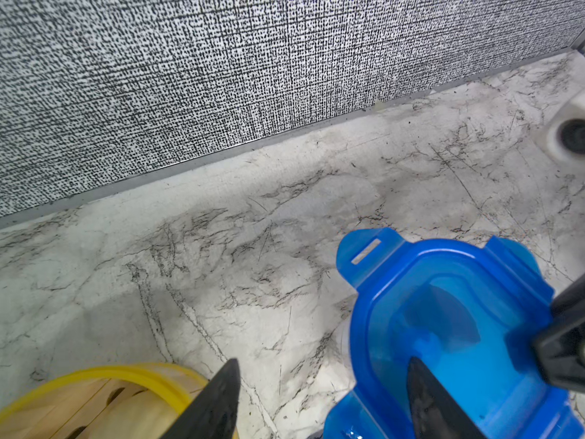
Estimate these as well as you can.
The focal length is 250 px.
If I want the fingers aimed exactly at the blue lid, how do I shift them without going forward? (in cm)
5.8 to the right, 1.1 up

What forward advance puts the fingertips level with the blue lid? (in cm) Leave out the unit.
2.0

